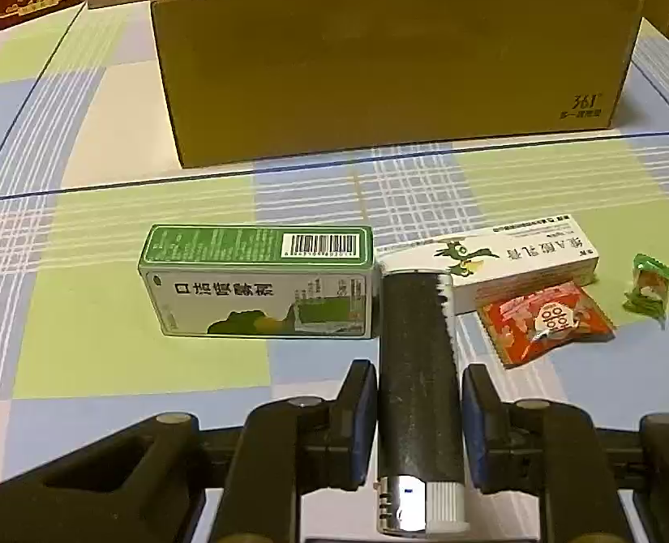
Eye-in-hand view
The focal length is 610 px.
**Question:** distance camera the black cylindrical lighter at pixel [420, 364]
Options: 6.3 inches | 3.2 inches
**Answer:** 6.3 inches

**Question:** Tell me by how much the spot at pixel [90, 274] is farther from the camera than the spot at pixel [506, 526].
Options: 1.3 inches | 2.4 inches | 4.4 inches
**Answer:** 4.4 inches

**Question:** What's the depth to the spot at pixel [15, 33]?
Options: 36.7 inches | 93.4 inches | 23.0 inches | 58.5 inches
**Answer:** 23.0 inches

**Question:** What is the distance between the camera and the spot at pixel [35, 133]?
Options: 18.1 inches | 36.9 inches | 25.8 inches | 52.6 inches
**Answer:** 18.1 inches

**Question:** how far away is the spot at pixel [315, 27] from the camera in this shot
Options: 13.9 inches | 22.4 inches
**Answer:** 13.9 inches

